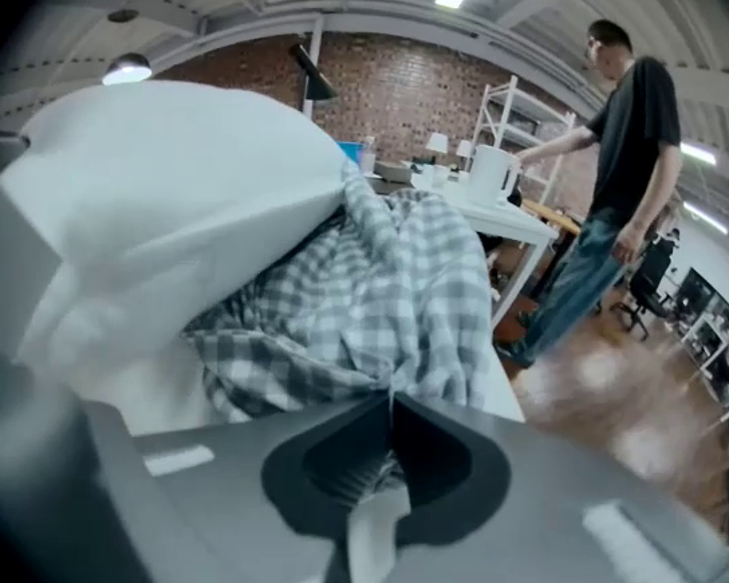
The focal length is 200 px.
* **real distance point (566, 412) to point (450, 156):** 2.98 m
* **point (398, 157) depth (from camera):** 2.37 m
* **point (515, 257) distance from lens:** 1.81 m
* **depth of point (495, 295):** 1.39 m
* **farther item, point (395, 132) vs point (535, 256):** Point (395, 132)
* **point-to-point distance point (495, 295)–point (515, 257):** 0.83 m
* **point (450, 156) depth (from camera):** 2.26 m
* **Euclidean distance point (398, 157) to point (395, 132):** 0.33 m
